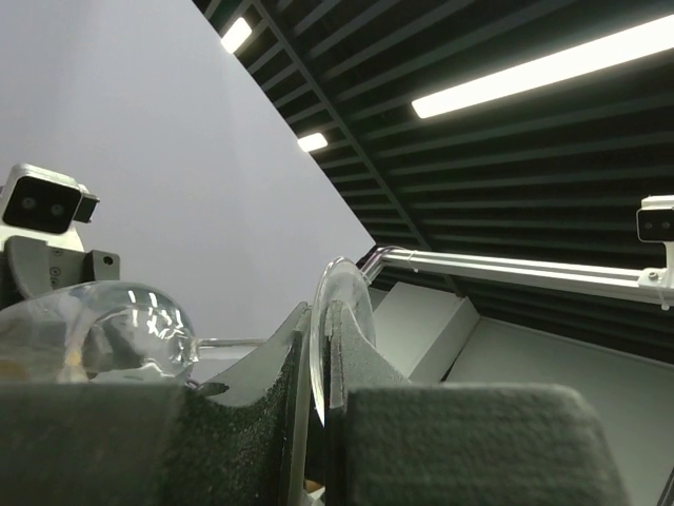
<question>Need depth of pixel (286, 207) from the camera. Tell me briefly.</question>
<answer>Looking through the camera, pixel (286, 207) is about 35.0 inches away.</answer>
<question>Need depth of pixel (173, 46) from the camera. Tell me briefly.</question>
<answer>Looking through the camera, pixel (173, 46) is about 30.1 inches away.</answer>
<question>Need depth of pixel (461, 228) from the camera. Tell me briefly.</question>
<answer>Looking through the camera, pixel (461, 228) is about 114.4 inches away.</answer>
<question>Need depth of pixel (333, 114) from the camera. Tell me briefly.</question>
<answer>Looking through the camera, pixel (333, 114) is about 104.0 inches away.</answer>
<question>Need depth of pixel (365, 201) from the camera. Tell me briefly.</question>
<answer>Looking through the camera, pixel (365, 201) is about 129.5 inches away.</answer>
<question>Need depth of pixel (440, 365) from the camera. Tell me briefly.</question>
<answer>Looking through the camera, pixel (440, 365) is about 119.0 inches away.</answer>
